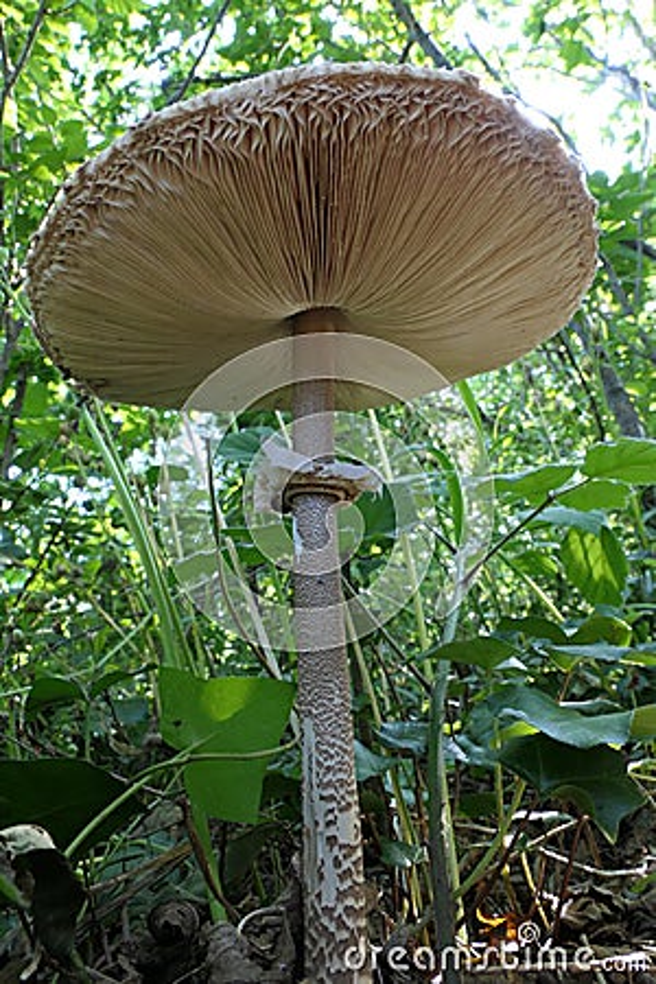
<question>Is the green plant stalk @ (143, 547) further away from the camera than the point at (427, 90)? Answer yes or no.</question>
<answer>yes</answer>
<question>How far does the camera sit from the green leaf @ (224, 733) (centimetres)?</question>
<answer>42.3 cm</answer>
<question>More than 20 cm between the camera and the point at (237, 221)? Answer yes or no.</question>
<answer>yes</answer>
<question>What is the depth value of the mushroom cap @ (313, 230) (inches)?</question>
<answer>18.5 in</answer>
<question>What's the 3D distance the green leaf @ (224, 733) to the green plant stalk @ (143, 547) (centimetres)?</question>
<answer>10.4 cm</answer>
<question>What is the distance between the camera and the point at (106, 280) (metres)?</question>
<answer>0.484 m</answer>
